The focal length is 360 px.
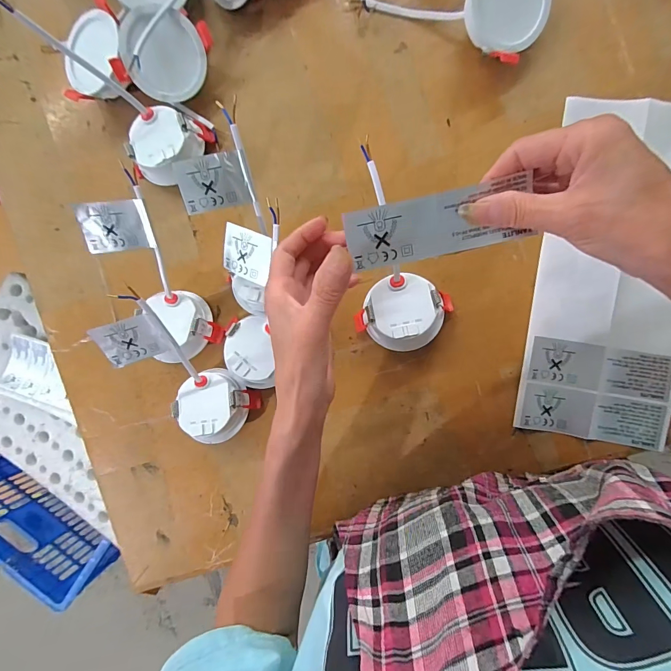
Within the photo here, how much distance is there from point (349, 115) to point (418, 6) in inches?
4.57

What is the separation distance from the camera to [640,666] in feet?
0.47

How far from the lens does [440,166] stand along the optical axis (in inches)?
13.12

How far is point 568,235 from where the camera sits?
0.640ft

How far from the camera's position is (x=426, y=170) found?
335 mm

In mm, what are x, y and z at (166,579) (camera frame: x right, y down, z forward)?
(-179, 260, 384)

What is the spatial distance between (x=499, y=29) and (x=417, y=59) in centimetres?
7.1

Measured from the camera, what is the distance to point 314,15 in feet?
1.14

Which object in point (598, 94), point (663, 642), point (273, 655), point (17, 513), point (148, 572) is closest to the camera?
point (663, 642)

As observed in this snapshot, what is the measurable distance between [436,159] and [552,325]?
0.18 meters

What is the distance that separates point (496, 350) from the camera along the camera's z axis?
33.1 centimetres

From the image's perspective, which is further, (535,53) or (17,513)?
(17,513)

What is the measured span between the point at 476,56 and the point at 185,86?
273 mm

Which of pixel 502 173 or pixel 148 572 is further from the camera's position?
pixel 148 572

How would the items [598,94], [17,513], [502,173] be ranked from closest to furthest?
[502,173] → [598,94] → [17,513]

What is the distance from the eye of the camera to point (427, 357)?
342 millimetres

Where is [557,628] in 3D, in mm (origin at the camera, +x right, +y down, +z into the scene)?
(100, 132, 160)

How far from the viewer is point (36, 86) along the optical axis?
38.6 cm

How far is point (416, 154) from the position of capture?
33.8cm

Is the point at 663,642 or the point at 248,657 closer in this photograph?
the point at 663,642

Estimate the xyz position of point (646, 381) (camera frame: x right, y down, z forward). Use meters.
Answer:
(0.273, 0.041, 0.313)

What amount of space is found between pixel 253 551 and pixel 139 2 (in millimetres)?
488

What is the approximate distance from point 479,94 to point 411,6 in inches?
4.20
